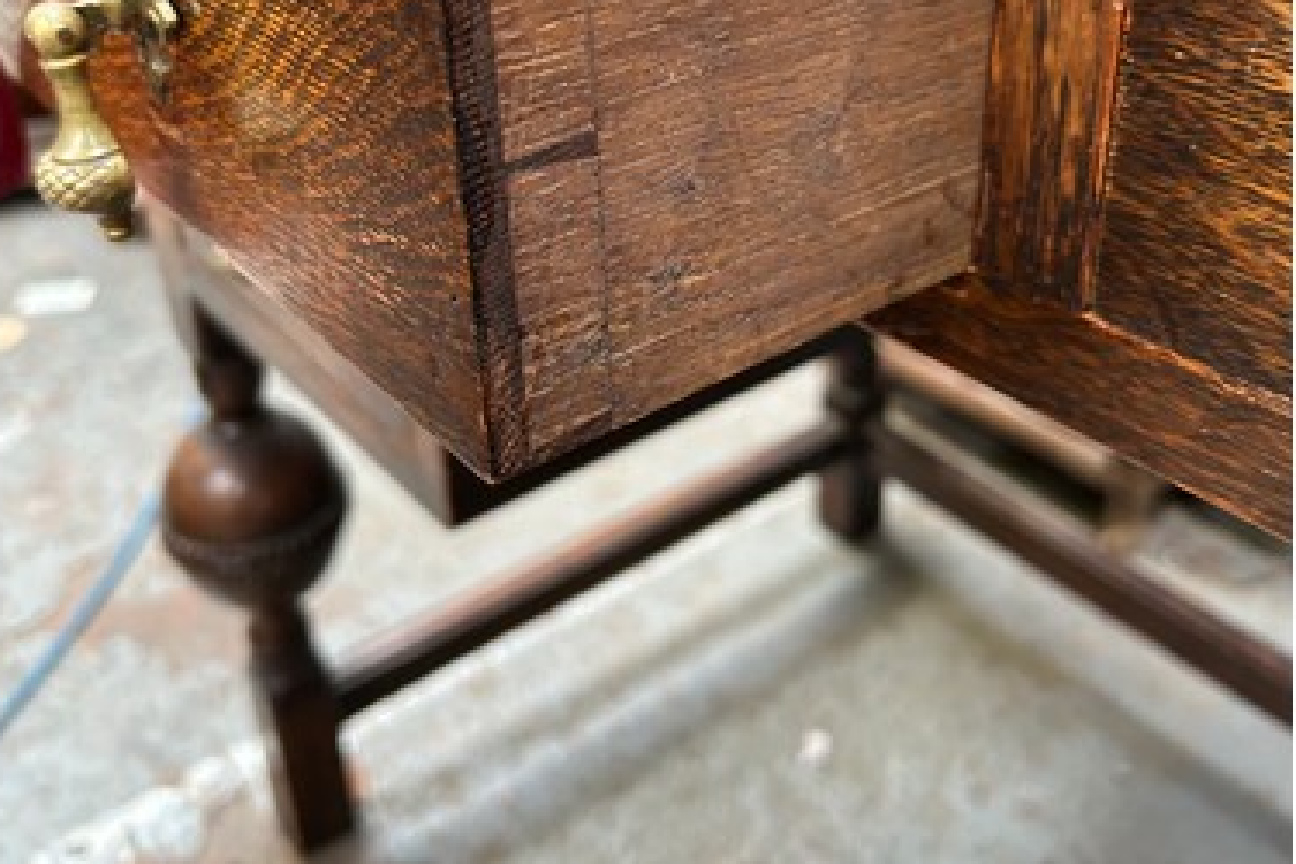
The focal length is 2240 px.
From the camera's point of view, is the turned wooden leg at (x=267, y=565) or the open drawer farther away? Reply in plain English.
Of the open drawer and the turned wooden leg at (x=267, y=565), the more distant from the viewpoint is the turned wooden leg.
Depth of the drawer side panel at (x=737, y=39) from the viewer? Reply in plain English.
The distance between the lens and the drawer side panel at (x=737, y=39) is 52.4cm.
